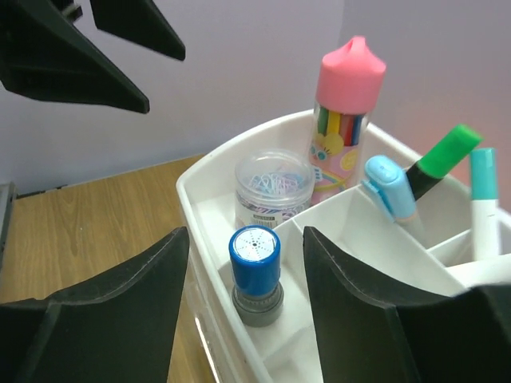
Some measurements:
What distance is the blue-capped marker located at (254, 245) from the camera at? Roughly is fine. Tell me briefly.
About 165 mm.

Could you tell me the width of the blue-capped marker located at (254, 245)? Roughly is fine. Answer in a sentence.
That'd be about 25 mm.

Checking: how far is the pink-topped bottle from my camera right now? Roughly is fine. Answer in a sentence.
It's 194 mm away.

